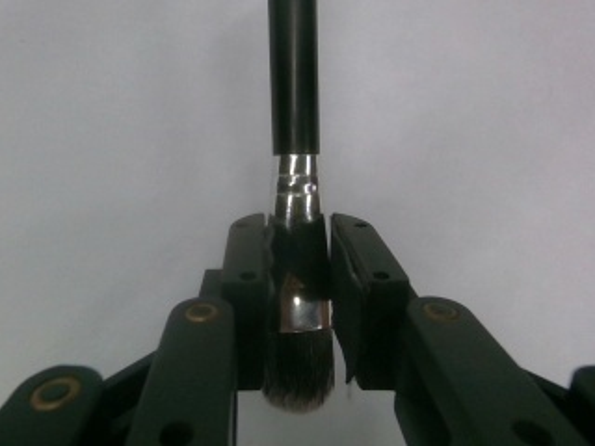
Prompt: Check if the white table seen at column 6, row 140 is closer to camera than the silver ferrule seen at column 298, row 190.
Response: Nope.

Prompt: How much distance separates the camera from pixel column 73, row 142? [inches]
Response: 5.0 inches.

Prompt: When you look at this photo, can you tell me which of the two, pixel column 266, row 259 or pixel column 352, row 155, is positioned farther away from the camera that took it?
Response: Pixel column 352, row 155.

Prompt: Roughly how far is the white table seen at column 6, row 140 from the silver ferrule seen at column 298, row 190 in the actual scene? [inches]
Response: 4.1 inches.

